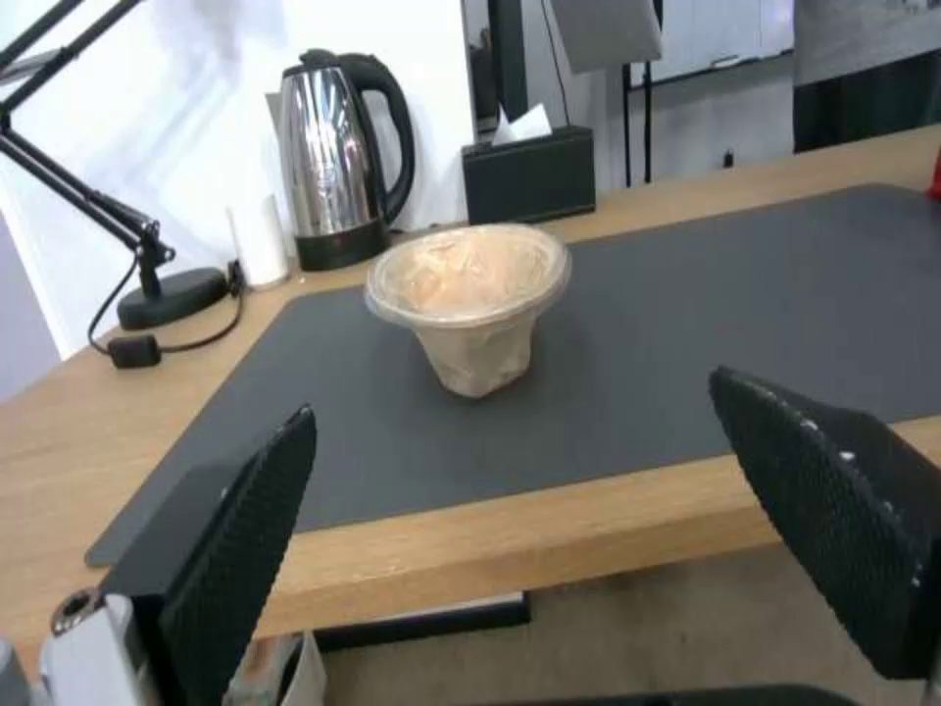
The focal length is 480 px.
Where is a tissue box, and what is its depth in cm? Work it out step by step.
Pixel: (534, 179)
Opposite edges: (466, 190), (593, 166)
Size in the image = sqrt((593 - 466)**2 + (190 - 166)**2) = 129 px
True size ~ 19.8 cm
Distance = focal length * true size / size in the image = 480 * 19.8 / 129 = 73.7 cm
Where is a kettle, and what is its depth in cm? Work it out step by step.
Pixel: (344, 209)
Opposite edges: (282, 162), (413, 150)
Size in the image = sqrt((413 - 282)**2 + (162 - 150)**2) = 132 px
True size ~ 20.1 cm
Distance = focal length * true size / size in the image = 480 * 20.1 / 132 = 73.1 cm
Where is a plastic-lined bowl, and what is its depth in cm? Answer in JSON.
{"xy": [471, 287], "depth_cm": 43.4}
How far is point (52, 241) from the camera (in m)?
0.882
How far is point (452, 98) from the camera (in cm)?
80.0
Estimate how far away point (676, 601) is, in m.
1.243
